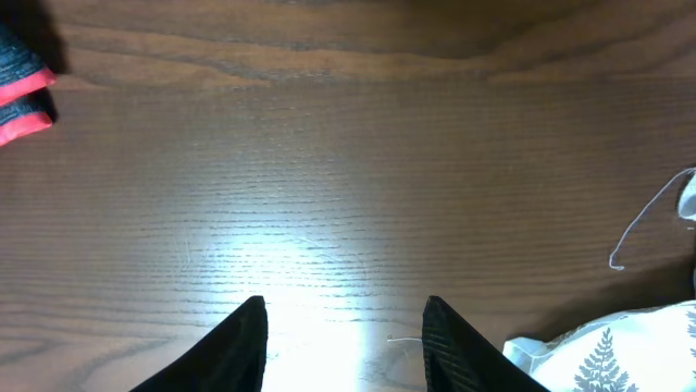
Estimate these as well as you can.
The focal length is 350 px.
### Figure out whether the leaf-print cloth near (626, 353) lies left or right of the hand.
Right.

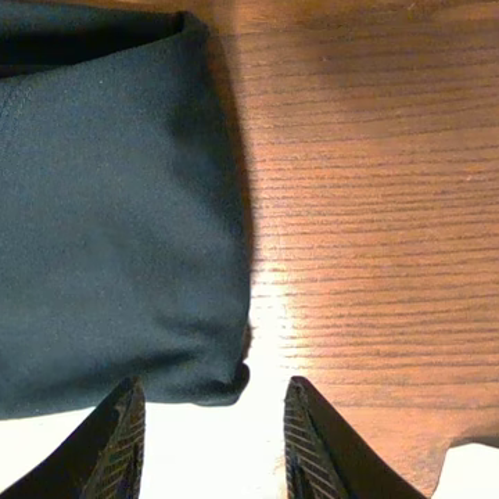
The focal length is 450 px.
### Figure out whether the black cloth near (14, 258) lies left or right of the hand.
Left.

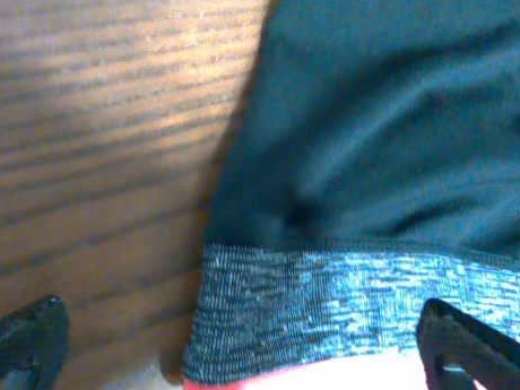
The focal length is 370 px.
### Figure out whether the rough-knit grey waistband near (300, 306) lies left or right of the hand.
Right.

